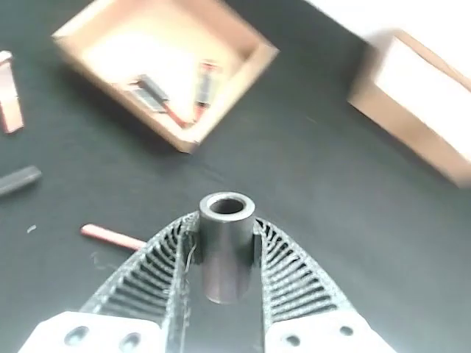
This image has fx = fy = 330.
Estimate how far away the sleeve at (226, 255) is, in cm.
13.0
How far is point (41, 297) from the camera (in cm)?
29.5
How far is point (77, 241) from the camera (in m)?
0.316
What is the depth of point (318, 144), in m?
0.430
